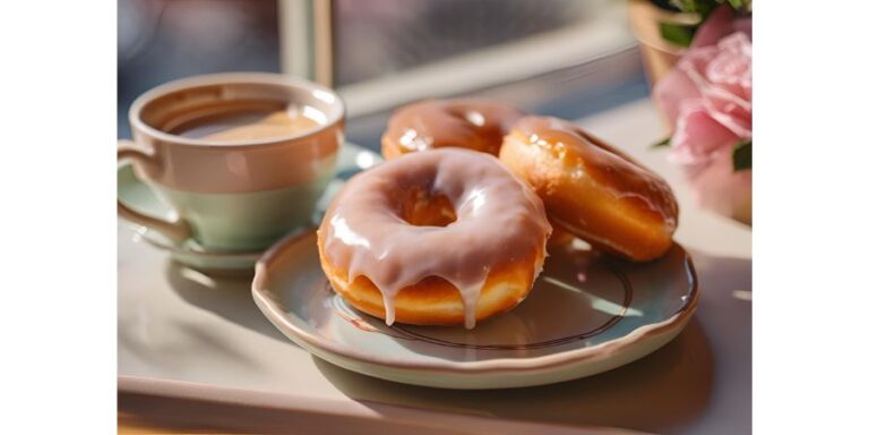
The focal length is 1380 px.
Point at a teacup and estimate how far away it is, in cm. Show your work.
Location: (233, 156)
Edge pixels: (136, 172), (342, 136)
Size in the image = sqrt((342 - 136)^2 + (172 - 136)^2) = 209 px
Actual size: about 9.4 cm
Depth = focal length * actual size / size in the image = 1380 * 9.4 / 209 = 62.1 cm
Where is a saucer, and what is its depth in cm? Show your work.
Location: (500, 347)
Edge pixels: (273, 323), (687, 320)
Size in the image = sqrt((687 - 273)^2 + (323 - 320)^2) = 414 px
Actual size: about 16.5 cm
Depth = focal length * actual size / size in the image = 1380 * 16.5 / 414 = 55.0 cm
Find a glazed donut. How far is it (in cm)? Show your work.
Location: (435, 239)
Edge pixels: (319, 246), (550, 230)
Size in the image = sqrt((550 - 319)^2 + (246 - 230)^2) = 232 px
Actual size: about 9.1 cm
Depth = focal length * actual size / size in the image = 1380 * 9.1 / 232 = 54.1 cm
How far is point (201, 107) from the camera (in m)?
0.65
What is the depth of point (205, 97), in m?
0.66
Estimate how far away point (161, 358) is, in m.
0.57
